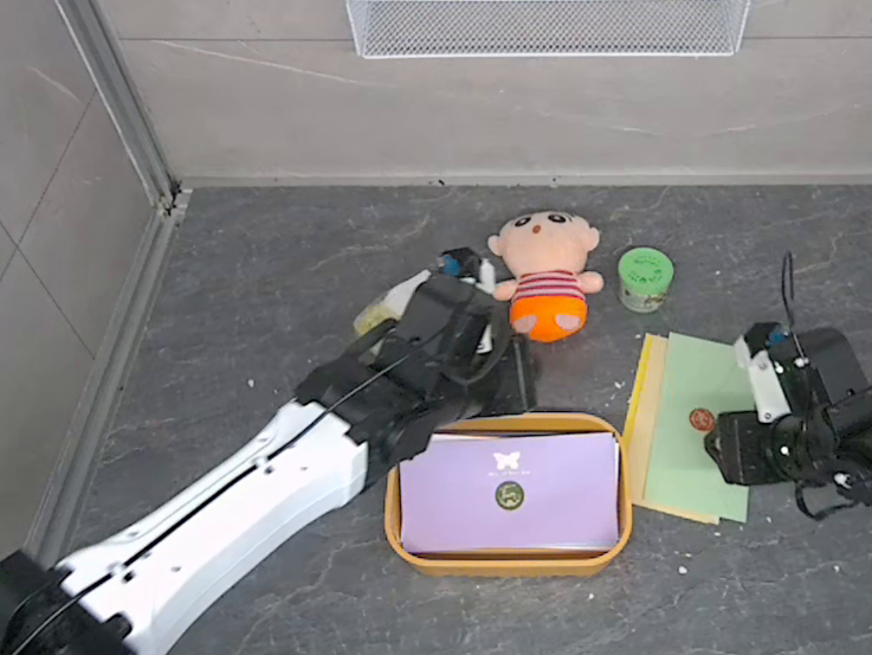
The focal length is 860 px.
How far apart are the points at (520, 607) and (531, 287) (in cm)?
35.9
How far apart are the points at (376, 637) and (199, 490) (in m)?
0.420
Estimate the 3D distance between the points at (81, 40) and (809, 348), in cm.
90.8
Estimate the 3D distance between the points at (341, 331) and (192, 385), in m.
0.184
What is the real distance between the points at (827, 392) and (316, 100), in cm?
77.6
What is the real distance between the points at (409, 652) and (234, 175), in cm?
72.9
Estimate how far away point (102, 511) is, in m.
0.931
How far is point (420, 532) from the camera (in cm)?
88.2
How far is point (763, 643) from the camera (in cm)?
83.6
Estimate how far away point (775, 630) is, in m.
0.844
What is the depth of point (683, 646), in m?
0.834
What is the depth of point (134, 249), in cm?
122.3
